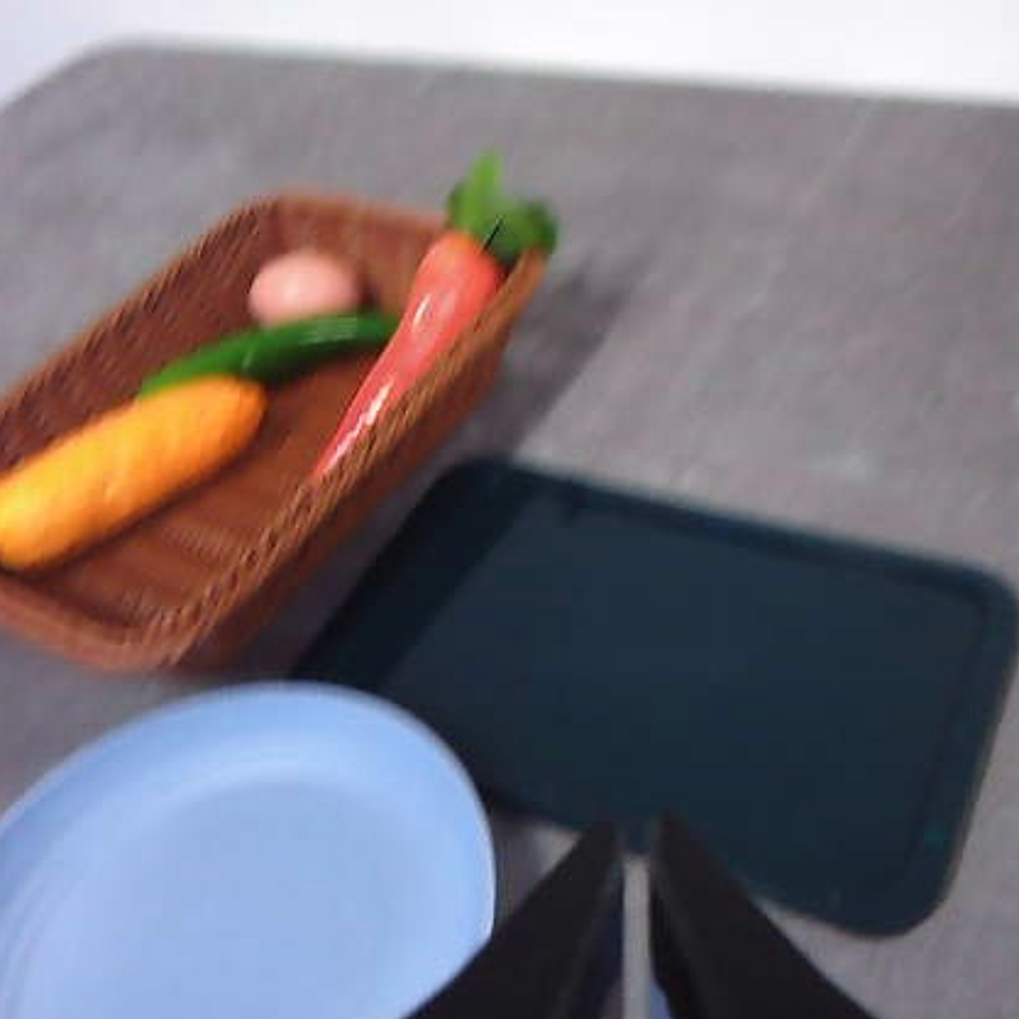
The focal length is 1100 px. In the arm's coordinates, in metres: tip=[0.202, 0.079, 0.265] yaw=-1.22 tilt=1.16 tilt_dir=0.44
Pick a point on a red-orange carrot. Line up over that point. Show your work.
Red-orange carrot: at (399, 370)
Where the gripper would land: below the image
Offset right in the image ≈ -0.138 m
Offset up in the image ≈ 0.356 m
Image right, in the arm's axes = (cos(yaw), sin(yaw)) = (cos(-1.22), sin(-1.22)) = (0.344, -0.939)
Image up, in the arm's axes = (-sin(yaw), cos(yaw)) = (0.939, 0.344)
Move = offset right × image right + offset up × image up = -0.138 × (0.344, -0.939) + 0.356 × (0.939, 0.344) = (0.287, 0.252) m
New position = tip + move = (0.202, 0.079) + (0.287, 0.252) = (0.489, 0.331) m
Distance to move = √(0.287² + 0.252²) = 0.382 m
Lined up already (within 0.02 m)? 0.382 ≥ 0.02, so no
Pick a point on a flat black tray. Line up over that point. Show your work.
Flat black tray: at (687, 685)
Where the gripper would land: below the image
Offset right in the image ≈ -0.018 m
Offset up in the image ≈ 0.207 m
Image right, in the arm's axes = (cos(yaw), sin(yaw)) = (cos(-1.22), sin(-1.22)) = (0.344, -0.939)
Image up, in the arm's axes = (-sin(yaw), cos(yaw)) = (0.939, 0.344)
Move = offset right × image right + offset up × image up = -0.018 × (0.344, -0.939) + 0.207 × (0.939, 0.344) = (0.188, 0.088) m
New position = tip + move = (0.202, 0.079) + (0.188, 0.088) = (0.390, 0.167) m
Distance to move = √(0.188² + 0.088²) = 0.208 m
Lined up already (within 0.02 m)? 0.208 ≥ 0.02, so no
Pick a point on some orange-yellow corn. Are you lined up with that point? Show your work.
Orange-yellow corn: at (116, 467)
Where the gripper would land: below the image
Offset right in the image ≈ -0.267 m
Offset up in the image ≈ 0.321 m
Image right, in the arm's axes = (cos(yaw), sin(yaw)) = (cos(-1.22), sin(-1.22)) = (0.344, -0.939)
Image up, in the arm's axes = (-sin(yaw), cos(yaw)) = (0.939, 0.344)
Move = offset right × image right + offset up × image up = -0.267 × (0.344, -0.939) + 0.321 × (0.939, 0.344) = (0.210, 0.361) m
New position = tip + move = (0.202, 0.079) + (0.210, 0.361) = (0.412, 0.440) m
Distance to move = √(0.210² + 0.361²) = 0.418 m
Lined up (within 0.02 m)? 0.418 ≥ 0.02, so no
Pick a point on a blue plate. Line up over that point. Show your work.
Blue plate: at (199, 920)
Where the gripper would land: below the image
Offset right in the image ≈ -0.195 m
Offset up in the image ≈ 0.125 m
Image right, in the arm's axes = (cos(yaw), sin(yaw)) = (cos(-1.22), sin(-1.22)) = (0.344, -0.939)
Image up, in the arm's axes = (-sin(yaw), cos(yaw)) = (0.939, 0.344)
Move = offset right × image right + offset up × image up = -0.195 × (0.344, -0.939) + 0.125 × (0.939, 0.344) = (0.050, 0.226) m
New position = tip + move = (0.202, 0.079) + (0.050, 0.226) = (0.252, 0.305) m
Distance to move = √(0.050² + 0.226²) = 0.231 m
Lined up already (within 0.02 m)? 0.231 ≥ 0.02, so no
